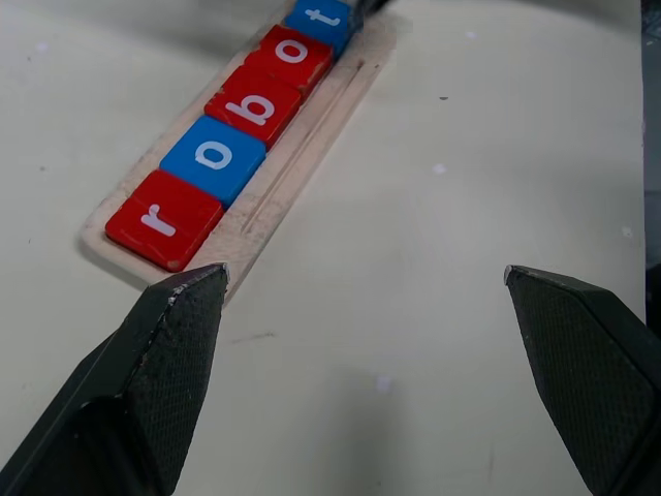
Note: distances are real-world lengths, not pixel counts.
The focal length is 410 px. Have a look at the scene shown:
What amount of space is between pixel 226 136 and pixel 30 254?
0.278 ft

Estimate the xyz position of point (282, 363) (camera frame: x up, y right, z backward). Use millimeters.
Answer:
(-39, -17, -142)

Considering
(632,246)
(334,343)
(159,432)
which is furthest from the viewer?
(632,246)

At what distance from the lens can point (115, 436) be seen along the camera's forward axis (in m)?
0.058

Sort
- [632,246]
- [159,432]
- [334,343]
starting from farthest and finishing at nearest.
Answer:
[632,246] > [334,343] > [159,432]

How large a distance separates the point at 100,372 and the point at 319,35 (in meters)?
0.182

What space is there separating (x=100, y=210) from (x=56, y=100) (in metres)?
0.060

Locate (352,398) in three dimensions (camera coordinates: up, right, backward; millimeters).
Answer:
(-51, 8, -139)

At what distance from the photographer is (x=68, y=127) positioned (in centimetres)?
17.0

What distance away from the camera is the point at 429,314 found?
6.09 inches

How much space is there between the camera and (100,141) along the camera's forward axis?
170mm

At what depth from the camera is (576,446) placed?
74mm

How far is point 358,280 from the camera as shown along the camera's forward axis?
157mm

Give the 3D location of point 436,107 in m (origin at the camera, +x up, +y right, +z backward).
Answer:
(0.069, 0.051, -0.197)

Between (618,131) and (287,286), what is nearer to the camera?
(287,286)

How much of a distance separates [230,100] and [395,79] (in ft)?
0.270

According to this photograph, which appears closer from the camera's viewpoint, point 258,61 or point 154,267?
point 154,267

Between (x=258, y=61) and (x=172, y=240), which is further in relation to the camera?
(x=258, y=61)

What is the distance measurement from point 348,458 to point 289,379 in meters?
0.032

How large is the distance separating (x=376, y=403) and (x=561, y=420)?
0.071m

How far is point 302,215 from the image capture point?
0.166m

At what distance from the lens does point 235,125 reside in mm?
169

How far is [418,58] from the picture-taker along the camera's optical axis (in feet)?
0.685
